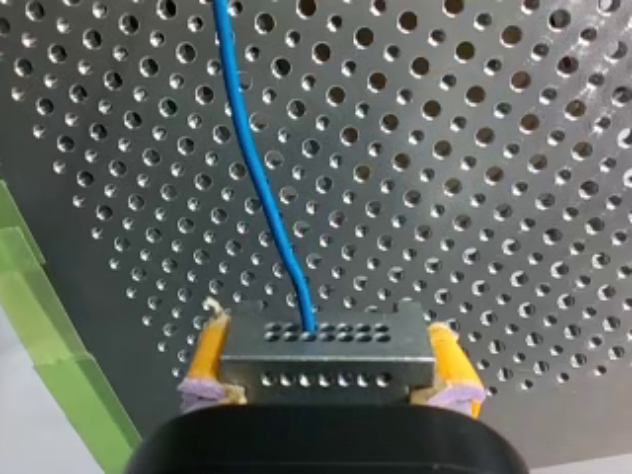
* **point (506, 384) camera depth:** 34.1 cm
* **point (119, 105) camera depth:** 29.5 cm
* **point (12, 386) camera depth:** 39.3 cm
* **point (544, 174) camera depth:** 28.4 cm
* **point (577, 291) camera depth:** 31.0 cm
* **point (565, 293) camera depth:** 31.1 cm
